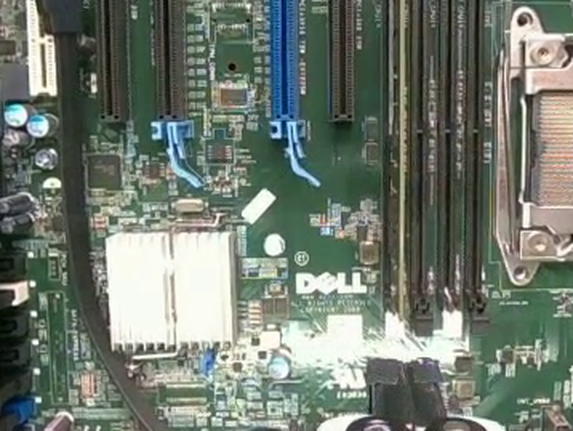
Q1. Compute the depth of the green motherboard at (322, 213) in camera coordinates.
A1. 23.6 centimeters

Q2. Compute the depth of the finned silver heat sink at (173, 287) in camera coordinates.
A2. 23.5 centimeters

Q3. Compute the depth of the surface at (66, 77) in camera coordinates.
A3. 22.1 centimeters

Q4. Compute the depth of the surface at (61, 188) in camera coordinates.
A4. 23.1 centimeters

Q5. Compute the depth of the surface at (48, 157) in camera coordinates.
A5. 23.9 centimeters

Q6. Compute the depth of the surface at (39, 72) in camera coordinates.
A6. 22.3 centimeters

